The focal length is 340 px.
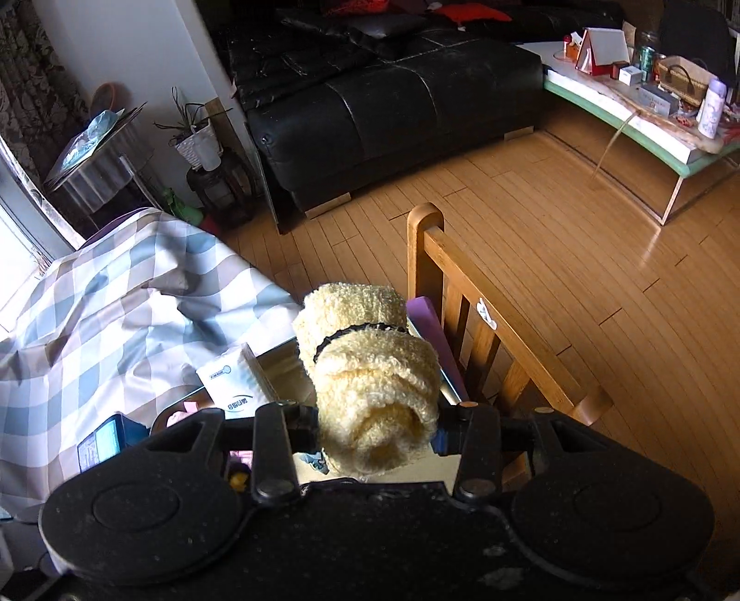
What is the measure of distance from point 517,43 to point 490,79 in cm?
65.0

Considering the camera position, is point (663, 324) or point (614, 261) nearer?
point (663, 324)

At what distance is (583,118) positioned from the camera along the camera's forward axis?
46.55 inches

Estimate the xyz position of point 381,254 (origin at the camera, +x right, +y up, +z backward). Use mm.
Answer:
(8, 141, -959)

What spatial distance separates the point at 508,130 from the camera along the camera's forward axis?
1.122 m

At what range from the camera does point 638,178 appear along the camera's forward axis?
3.064ft

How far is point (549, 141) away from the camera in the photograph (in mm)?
1134

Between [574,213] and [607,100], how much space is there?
41.7 cm

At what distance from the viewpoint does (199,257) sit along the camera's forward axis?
22.22 inches

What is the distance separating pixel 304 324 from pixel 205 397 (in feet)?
0.808

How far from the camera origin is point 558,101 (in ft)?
3.991

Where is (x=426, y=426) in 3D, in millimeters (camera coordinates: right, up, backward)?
(15, -37, -101)

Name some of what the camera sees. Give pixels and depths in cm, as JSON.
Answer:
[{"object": "black sofa", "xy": [393, 101], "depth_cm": 86.8}, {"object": "fluffy cream towel roll", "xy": [370, 370], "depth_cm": 10.5}, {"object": "wooden chair", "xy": [486, 301], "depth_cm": 25.9}, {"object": "cluttered low table", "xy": [648, 120], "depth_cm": 66.7}]

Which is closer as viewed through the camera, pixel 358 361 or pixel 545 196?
pixel 358 361

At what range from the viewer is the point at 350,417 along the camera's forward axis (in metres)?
0.096

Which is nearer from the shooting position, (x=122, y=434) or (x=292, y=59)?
(x=122, y=434)

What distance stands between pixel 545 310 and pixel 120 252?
0.965m

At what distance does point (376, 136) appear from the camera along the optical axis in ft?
3.029
